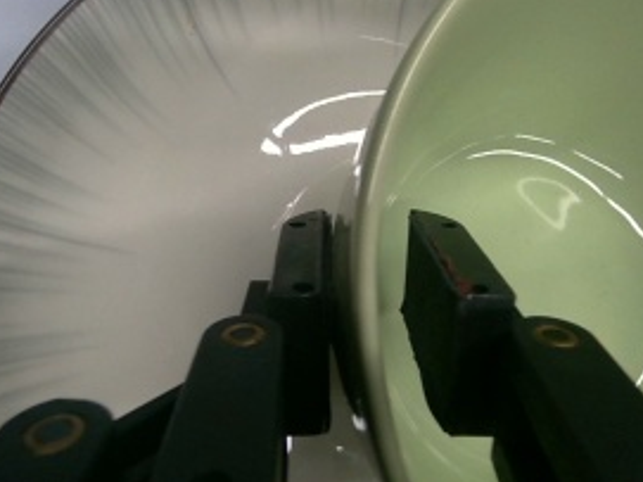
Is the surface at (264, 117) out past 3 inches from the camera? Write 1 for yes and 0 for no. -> 1
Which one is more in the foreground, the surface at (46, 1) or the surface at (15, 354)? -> the surface at (15, 354)
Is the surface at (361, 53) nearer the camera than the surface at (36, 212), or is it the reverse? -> the surface at (36, 212)
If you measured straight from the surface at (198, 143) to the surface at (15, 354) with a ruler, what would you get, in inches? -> 2.3 inches
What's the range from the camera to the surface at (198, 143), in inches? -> 4.7 inches
